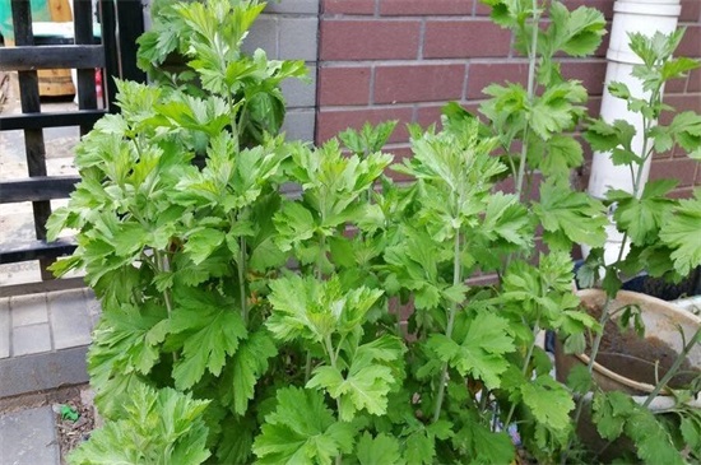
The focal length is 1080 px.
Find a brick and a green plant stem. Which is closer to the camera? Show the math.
Brick: at (368, 40), depth ≈ 241.7 cm
Green plant stem: at (449, 326), depth ≈ 178.3 cm
Compare the depths: 178.3 < 241.7
Closer: green plant stem
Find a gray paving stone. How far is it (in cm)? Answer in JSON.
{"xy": [69, 319], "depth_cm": 266.4}
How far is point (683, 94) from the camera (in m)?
2.864
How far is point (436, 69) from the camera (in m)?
2.519
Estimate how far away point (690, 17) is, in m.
2.794
